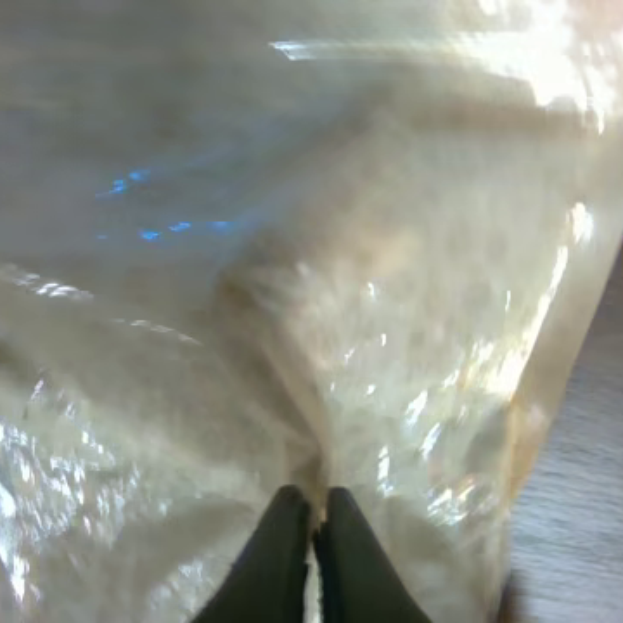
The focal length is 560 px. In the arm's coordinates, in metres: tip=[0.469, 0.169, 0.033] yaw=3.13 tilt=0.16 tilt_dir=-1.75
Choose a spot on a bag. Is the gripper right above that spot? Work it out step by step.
Bag: at (231, 224)
Going straight down, the gripper lands at: (307, 421)
Error right in the image ≈ -0.017 m
Error up in the image ≈ 0.045 m
Image right, in the arm's axes = (cos(yaw), sin(yaw)) = (cos(3.13), sin(3.13)) = (-1.000, 0.012)
Image up, in the arm's axes = (-sin(yaw), cos(yaw)) = (-0.012, -1.000)
Move = error right × image right + error up × image up = -0.017 × (-1.000, 0.012) + 0.045 × (-0.012, -1.000) = (0.016, -0.045) m
New position = tip + move = (0.469, 0.169) + (0.016, -0.045) = (0.485, 0.124) m
Length of the move = √(0.016² + (-0.045)²) = 0.048 m
Lined up (within 0.02 m)? 0.048 ≥ 0.02, so no
